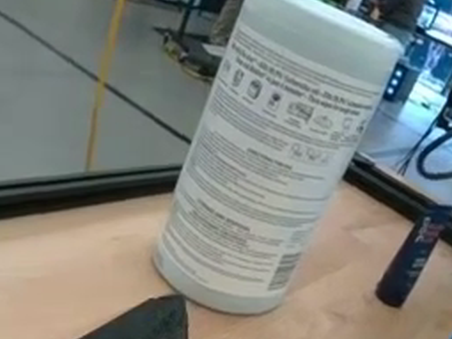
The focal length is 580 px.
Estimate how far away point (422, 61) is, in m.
4.358
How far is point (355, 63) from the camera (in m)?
0.341
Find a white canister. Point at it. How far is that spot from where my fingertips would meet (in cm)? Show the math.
Where the fingertips would meet: at (353, 307), depth ≈ 11.0 cm
White canister: at (309, 59), depth ≈ 33.3 cm
Forward = object depth − fingertip depth = 33.3 − 11.0 = 22.3 cm
Right of the fingertips ≈ -0.5 cm
Down from the fingertips ≈ -10.4 cm
Straight-line distance = √(forward² + right² + down²) = √(22.3² + (-0.5)² + (-10.4)²) = 24.6 cm
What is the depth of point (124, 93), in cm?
343.2
